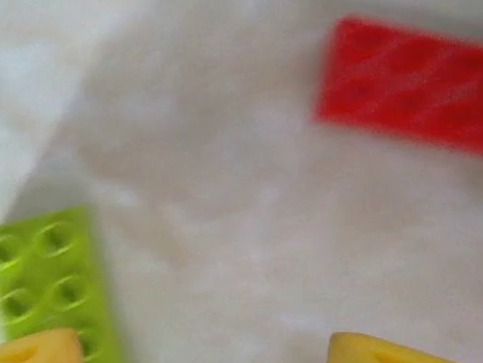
> If a curtain were drawn across the photo starting from the right edge, would the green brick at (55, 301) be hidden before the centre is?
No.
> With the gripper at the image centre, which of its sides is more likely to bump the red brick at (427, 85), left or right?
Right.
> Setting something down next to the red brick at (427, 85) but not between the green brick at (55, 301) and the red brick at (427, 85), which side of the red brick at (427, 85) should it go, right or left?
Right.
